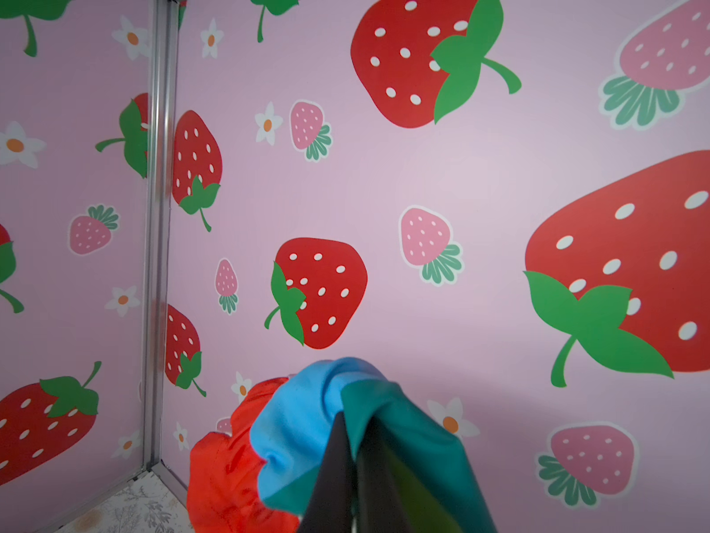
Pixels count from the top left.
Prompt: What depth would a depth sensor at the camera report for point x=123, y=323 (cm)? Roughly is fine.
Response: 64

Prompt: Using depth, how far is point x=316, y=453 from point x=375, y=442 (cm)? Roughly is fine.
Response: 3

Prompt: Please tell me the depth of point x=506, y=450 as seen from the camera. In cm, please. Roughly is fine.
Response: 34

Prompt: how far point x=691, y=477 from point x=123, y=323
In cm, please. Roughly is fine.
Response: 87

Prompt: Point x=63, y=447 further away than point x=691, y=477?
Response: Yep

Prompt: In three-dimensional space, how far apart are point x=435, y=320 and point x=63, y=447 (cm)? Roughly is fine.
Response: 77

